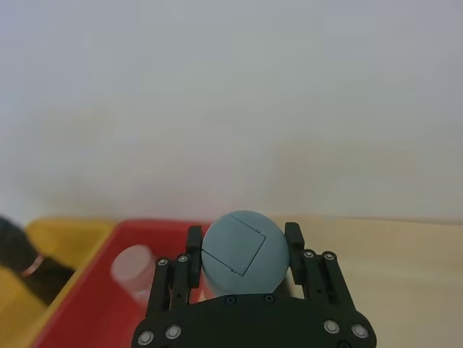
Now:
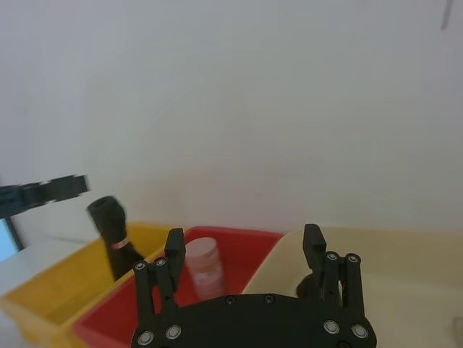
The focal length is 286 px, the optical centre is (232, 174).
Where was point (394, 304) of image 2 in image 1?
hidden
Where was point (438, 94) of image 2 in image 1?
[412, 86]
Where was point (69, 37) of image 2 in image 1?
out of view
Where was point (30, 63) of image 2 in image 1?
out of view
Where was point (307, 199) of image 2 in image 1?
[251, 190]
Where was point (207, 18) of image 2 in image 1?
out of view
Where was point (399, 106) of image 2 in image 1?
[363, 97]
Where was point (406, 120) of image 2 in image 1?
[370, 114]
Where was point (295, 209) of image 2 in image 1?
[238, 200]
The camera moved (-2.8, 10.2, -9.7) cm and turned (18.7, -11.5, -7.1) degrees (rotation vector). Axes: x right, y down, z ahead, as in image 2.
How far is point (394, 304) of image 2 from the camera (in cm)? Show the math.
In image 1: hidden, so can't triangulate
Depth ≈ 35.1 cm
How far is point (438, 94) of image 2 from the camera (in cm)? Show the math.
In image 1: (412, 86)
Lens distortion: small
Without the rotation = (412, 86) rotated by (-18.7, 11.5, 7.1) degrees = (501, 205)
Parallax in y = 205 - 94 = 111 px
Pixels from centre = 205 - 174 = 31 px
Depth = (focal length × move down - pixels from centre × move ahead) / parallax = (286 × 10.2 - 31 × (-9.7)) / 111 = (2917.2 - (-300.7)) / 111 = 3217.9 / 111 = 29.0 cm
